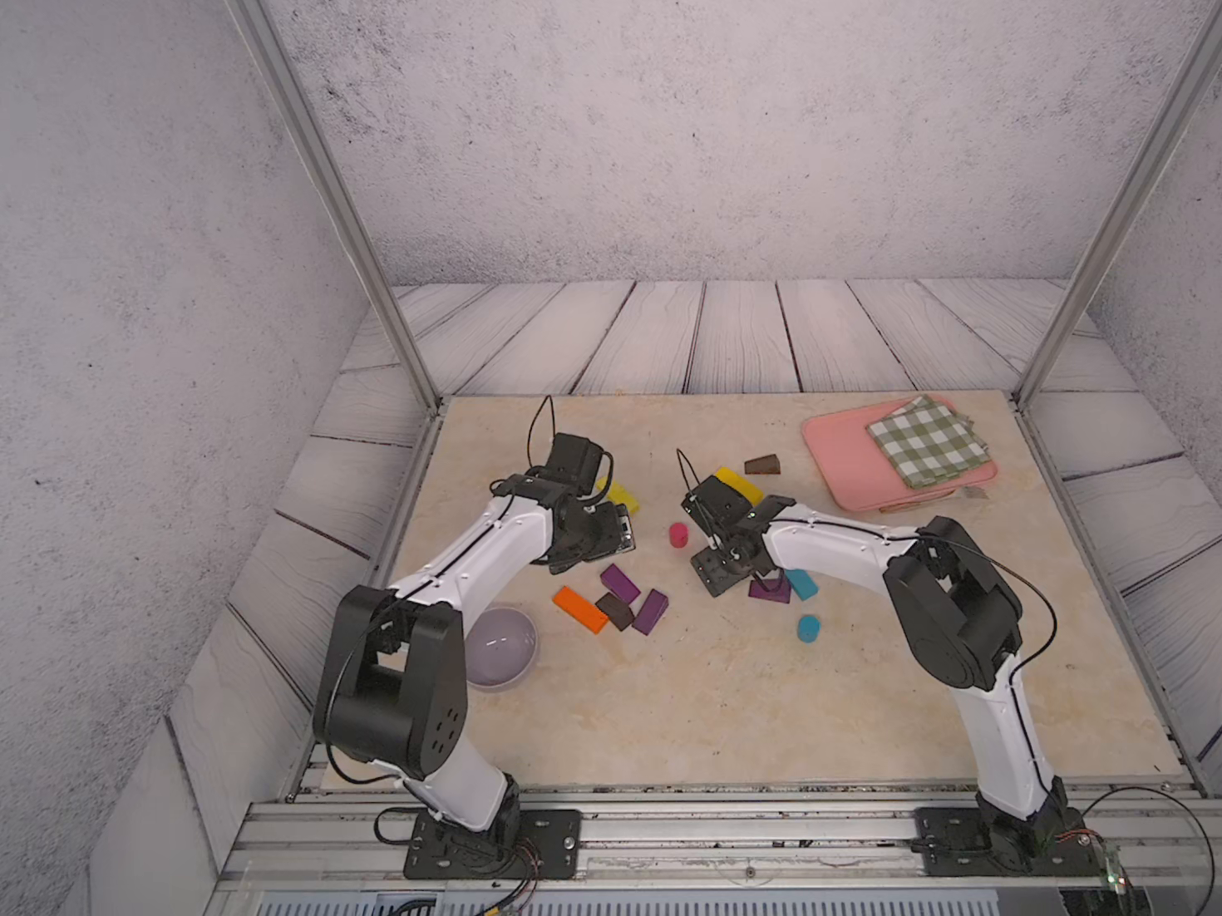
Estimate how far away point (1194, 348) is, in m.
0.85
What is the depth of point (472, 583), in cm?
51.7
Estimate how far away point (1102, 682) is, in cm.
87.7
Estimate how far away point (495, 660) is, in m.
0.90
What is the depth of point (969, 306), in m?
1.12
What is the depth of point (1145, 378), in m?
0.94
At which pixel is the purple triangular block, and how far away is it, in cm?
(617, 582), 97.3 cm
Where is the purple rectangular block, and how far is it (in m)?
(653, 609), 0.936 m
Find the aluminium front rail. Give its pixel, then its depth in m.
(1174, 846), 0.755 m
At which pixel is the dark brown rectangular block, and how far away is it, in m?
(618, 613), 0.932 m
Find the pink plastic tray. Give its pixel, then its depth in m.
(890, 456), 1.125 m
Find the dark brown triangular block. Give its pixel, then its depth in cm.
(769, 465), 112.3 cm
